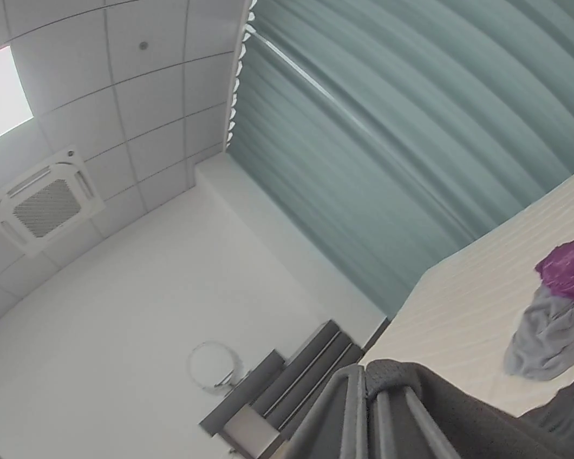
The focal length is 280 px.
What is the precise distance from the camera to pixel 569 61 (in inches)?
28.53

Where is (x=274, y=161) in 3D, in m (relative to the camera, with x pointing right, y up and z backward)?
(-0.140, 0.706, -2.941)

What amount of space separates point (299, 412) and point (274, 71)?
3.047 m

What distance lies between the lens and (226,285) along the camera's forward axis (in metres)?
3.176

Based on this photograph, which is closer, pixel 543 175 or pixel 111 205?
pixel 543 175

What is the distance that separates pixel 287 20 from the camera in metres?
1.850

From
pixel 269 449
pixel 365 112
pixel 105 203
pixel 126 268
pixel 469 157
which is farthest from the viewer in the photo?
pixel 126 268

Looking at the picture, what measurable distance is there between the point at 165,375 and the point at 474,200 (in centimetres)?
317.3

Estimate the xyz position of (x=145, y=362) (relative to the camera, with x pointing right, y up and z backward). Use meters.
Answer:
(-1.497, -1.331, -2.684)

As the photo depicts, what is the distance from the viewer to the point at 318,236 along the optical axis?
10.120 ft

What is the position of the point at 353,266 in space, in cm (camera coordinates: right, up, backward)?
(69.6, -39.1, -289.4)

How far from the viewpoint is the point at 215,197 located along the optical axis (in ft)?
11.156

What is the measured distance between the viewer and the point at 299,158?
2.611 meters

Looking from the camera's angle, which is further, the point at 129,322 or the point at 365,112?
the point at 129,322

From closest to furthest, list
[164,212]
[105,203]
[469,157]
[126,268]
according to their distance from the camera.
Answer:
[469,157] → [105,203] → [126,268] → [164,212]

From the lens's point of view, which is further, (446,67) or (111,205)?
(111,205)

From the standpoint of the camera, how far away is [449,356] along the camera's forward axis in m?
0.720

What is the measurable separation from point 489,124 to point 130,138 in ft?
9.166

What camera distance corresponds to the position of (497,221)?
4.695 feet

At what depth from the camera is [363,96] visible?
1.734 metres

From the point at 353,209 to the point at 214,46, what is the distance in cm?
190.2

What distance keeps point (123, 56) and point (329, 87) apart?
153.4 cm

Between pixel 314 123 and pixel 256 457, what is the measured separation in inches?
121.91
